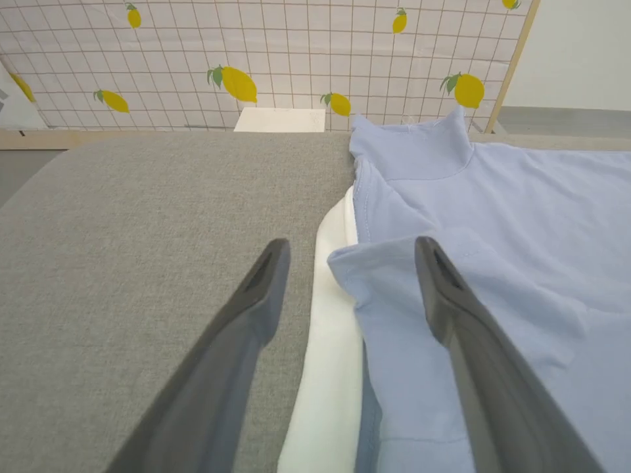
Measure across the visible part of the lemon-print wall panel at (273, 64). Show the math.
Actual size ≈ 119.8 cm
Endpoints: (4, 64), (509, 64)
Size in the image = 509 − 4 = 505 px
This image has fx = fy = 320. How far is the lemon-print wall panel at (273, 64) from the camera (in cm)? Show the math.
Distance from the camera = focal length × actual size ÷ size in the image = 320 × 119.8 ÷ 505 = 75.9 cm
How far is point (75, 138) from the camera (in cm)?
85.7
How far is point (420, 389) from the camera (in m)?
0.17
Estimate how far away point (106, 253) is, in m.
0.24
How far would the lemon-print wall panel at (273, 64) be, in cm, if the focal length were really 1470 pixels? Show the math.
Distance from the camera = focal length × actual size ÷ size in the image = 1470 × 119.8 ÷ 505 = 348.7 cm
